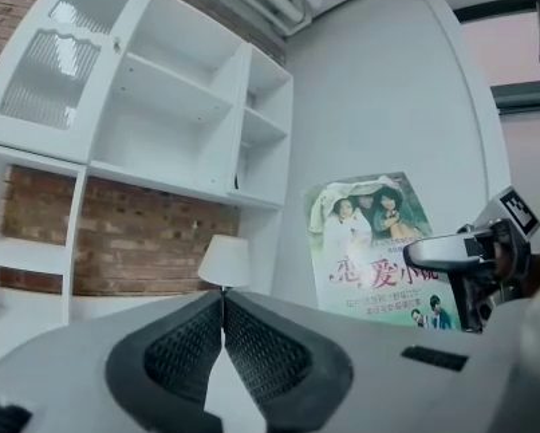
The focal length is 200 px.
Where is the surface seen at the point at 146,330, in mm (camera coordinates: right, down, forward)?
(-44, 45, 63)

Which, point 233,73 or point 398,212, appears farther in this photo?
point 233,73

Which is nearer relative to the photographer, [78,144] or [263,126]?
[78,144]

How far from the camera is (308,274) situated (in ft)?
3.643

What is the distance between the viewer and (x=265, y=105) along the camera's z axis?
3.111 feet

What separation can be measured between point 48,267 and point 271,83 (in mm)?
1123

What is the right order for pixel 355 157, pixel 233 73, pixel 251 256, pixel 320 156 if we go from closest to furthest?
1. pixel 233 73
2. pixel 251 256
3. pixel 355 157
4. pixel 320 156

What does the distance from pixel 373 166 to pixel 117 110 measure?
1.137 metres

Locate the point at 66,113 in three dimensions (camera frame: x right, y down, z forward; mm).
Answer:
(-437, -223, 266)

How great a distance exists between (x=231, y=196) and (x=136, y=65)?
502 millimetres

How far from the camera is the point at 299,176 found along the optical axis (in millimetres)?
1215

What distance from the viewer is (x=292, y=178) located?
1.239 m

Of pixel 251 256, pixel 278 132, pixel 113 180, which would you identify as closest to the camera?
pixel 113 180

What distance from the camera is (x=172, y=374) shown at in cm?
6.5

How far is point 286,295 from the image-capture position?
3.853 feet

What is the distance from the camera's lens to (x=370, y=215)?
0.226 meters

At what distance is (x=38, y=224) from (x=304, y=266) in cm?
120.7

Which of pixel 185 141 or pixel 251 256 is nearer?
pixel 185 141

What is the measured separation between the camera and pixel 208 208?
36.58 inches

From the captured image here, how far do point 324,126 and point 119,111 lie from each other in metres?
1.058

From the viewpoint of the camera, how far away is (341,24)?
106.5 cm

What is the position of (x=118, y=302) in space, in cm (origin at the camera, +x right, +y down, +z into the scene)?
(-53.6, 33.8, 59.2)

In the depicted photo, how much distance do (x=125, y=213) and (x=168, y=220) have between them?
7.24 inches
